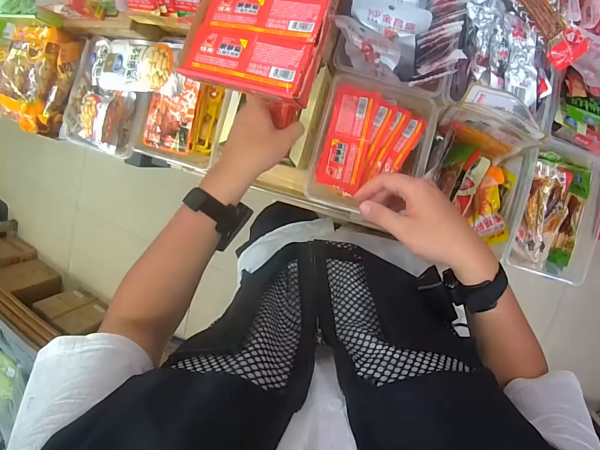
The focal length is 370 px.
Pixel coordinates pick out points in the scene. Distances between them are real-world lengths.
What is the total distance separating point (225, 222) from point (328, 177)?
16.9cm

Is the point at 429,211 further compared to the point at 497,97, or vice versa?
the point at 497,97

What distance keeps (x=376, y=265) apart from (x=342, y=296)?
8.3 cm

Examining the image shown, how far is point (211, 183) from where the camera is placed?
0.419m

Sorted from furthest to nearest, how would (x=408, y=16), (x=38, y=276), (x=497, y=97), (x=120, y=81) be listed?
(x=38, y=276) → (x=120, y=81) → (x=497, y=97) → (x=408, y=16)

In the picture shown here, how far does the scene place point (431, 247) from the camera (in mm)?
347

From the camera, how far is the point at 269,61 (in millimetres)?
372

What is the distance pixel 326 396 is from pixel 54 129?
655 mm

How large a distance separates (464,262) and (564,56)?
35.0cm

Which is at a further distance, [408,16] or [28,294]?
[28,294]

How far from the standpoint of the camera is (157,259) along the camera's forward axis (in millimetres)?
379

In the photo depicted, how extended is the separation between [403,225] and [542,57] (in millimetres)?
370

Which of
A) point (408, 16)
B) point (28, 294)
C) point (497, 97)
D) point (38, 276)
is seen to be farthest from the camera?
point (38, 276)

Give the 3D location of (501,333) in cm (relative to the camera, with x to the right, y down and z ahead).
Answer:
(21.6, 12.2, 34.7)

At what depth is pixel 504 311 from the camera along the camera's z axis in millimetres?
350

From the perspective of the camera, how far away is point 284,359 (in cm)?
27.5

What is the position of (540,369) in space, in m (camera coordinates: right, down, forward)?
(0.286, 0.180, 0.353)

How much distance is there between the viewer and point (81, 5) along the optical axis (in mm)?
399

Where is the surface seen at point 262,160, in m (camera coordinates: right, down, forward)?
(-0.044, -0.077, 0.435)

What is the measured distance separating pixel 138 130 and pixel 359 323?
0.463 meters

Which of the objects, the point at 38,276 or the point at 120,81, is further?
the point at 38,276

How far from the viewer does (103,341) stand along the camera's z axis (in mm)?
312

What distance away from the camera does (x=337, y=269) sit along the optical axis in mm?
391
